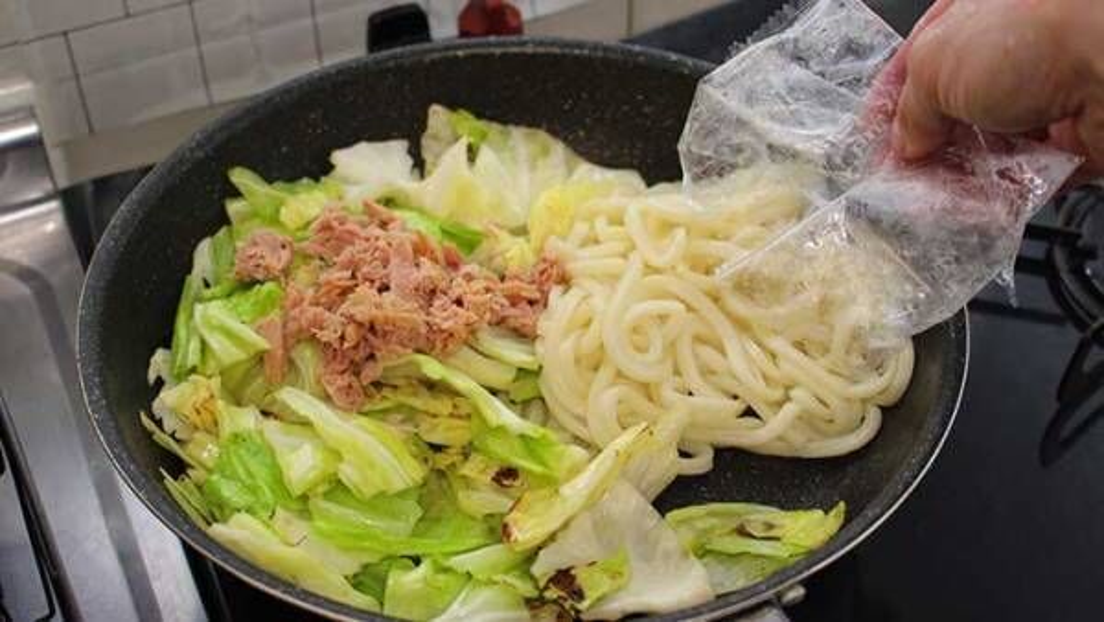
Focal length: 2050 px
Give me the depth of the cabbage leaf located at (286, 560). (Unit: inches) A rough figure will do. roughly 22 in
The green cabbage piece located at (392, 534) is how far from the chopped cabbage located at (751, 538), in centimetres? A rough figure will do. roughly 10 cm
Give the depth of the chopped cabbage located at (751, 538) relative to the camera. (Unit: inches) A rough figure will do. roughly 23 in
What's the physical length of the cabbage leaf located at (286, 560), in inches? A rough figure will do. roughly 2 in
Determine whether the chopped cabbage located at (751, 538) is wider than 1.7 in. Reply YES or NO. NO
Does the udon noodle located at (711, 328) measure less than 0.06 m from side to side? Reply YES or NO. NO
